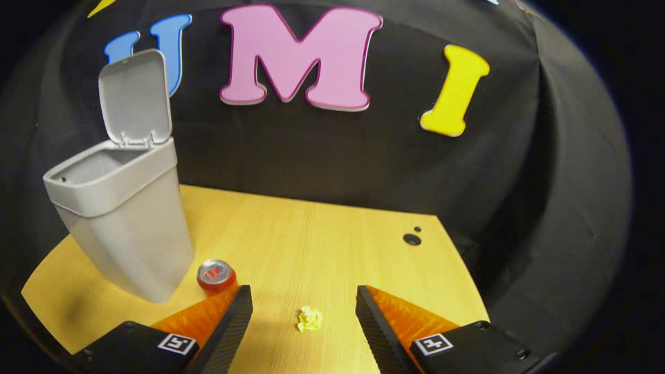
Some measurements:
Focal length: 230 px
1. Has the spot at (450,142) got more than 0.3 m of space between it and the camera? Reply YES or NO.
YES.
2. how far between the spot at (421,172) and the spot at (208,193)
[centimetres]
Around 69.1 cm.
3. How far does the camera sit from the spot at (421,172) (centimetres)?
Around 68.1 cm.
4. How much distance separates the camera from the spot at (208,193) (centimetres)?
Around 61.8 cm.
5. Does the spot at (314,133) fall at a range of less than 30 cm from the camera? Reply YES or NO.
NO.
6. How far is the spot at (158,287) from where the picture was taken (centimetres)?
Around 23.1 cm.
